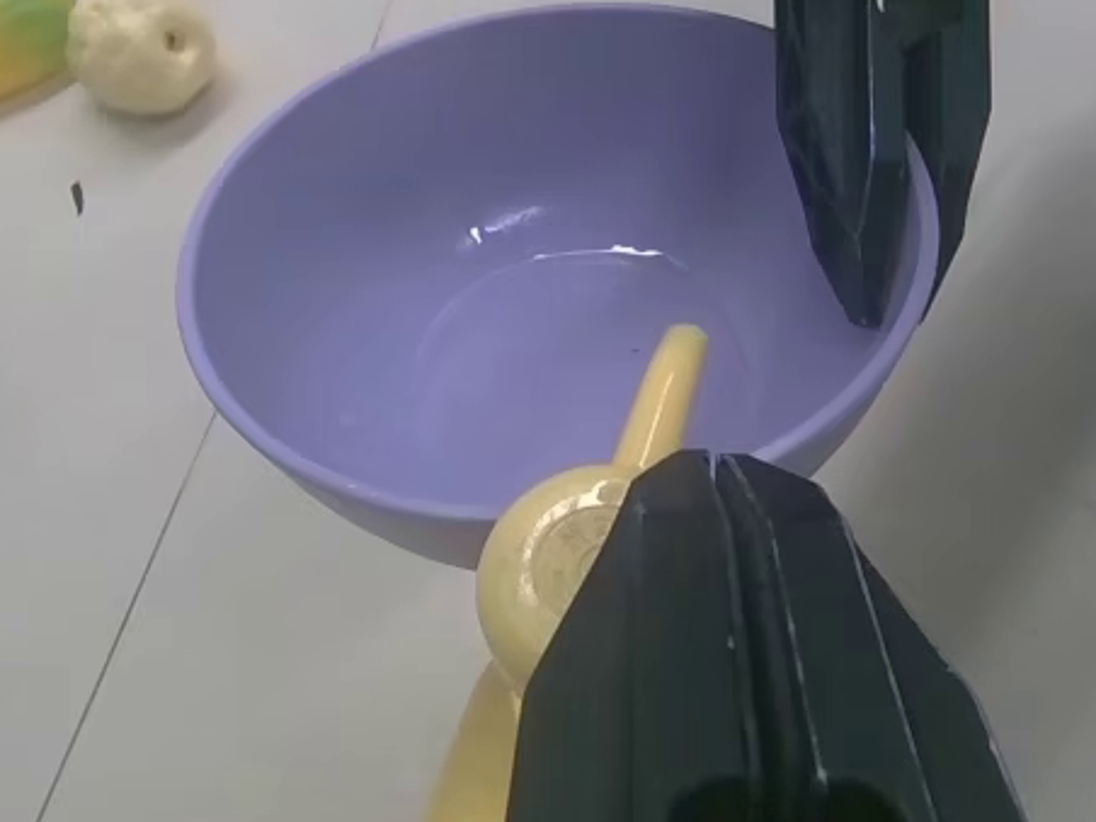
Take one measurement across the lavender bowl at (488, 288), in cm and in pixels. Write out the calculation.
True size ≈ 12.9 cm
Opposite edges: (192, 369), (924, 170)
Size in pixels = √((924 − 192)² + (369 − 170)²) = 759 px
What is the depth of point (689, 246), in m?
0.22
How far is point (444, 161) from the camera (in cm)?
21.8
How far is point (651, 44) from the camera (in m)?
0.21
